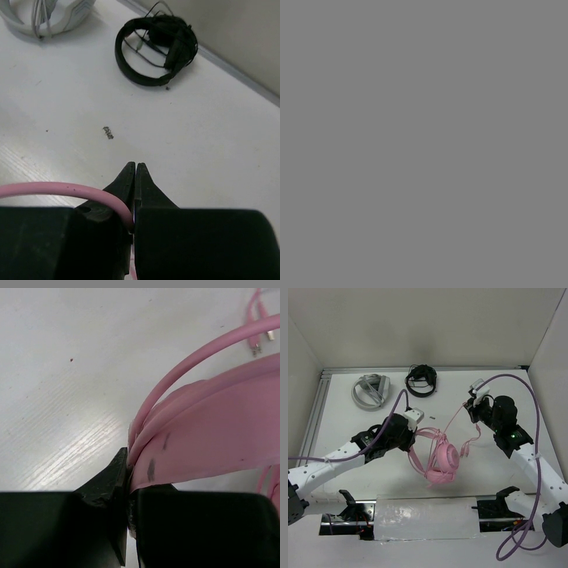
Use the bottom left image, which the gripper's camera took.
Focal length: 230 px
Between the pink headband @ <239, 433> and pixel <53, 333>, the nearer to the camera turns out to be the pink headband @ <239, 433>.
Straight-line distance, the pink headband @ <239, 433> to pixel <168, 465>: 2.8cm.
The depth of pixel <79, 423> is 29.9cm.
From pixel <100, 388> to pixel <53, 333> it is 9.4cm.
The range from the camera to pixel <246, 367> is 8.4cm.
